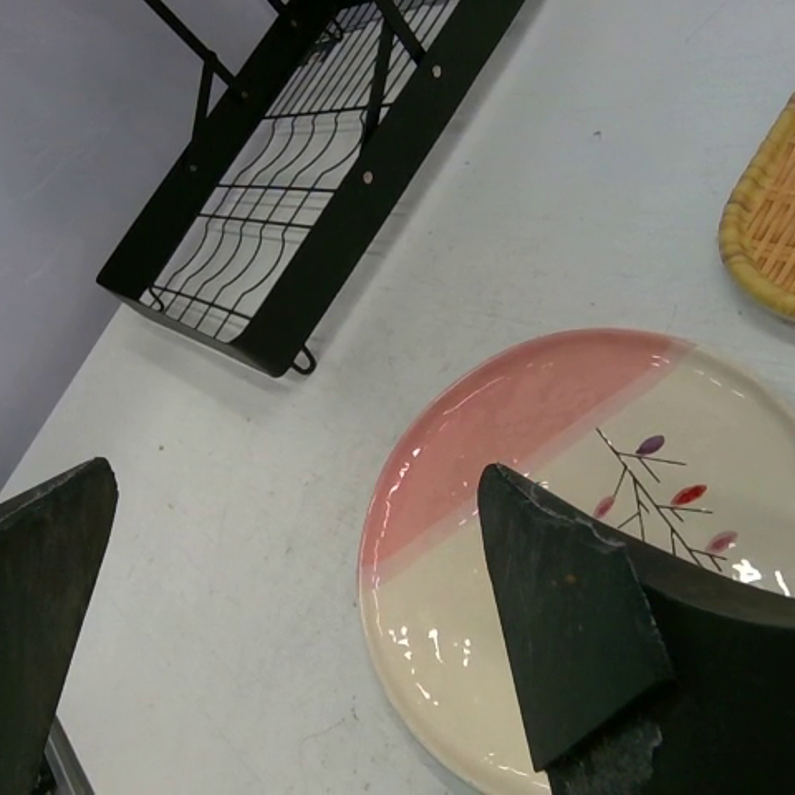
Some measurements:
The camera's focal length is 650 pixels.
Which way along the image's horizontal axis does the yellow woven plate at 787,216 need to go to meet the glossy pink-and-white plate at 640,426? Reply with left or right. -> Left
in the picture, is the glossy pink-and-white plate at 640,426 down or up relative to the yellow woven plate at 787,216? -> Down
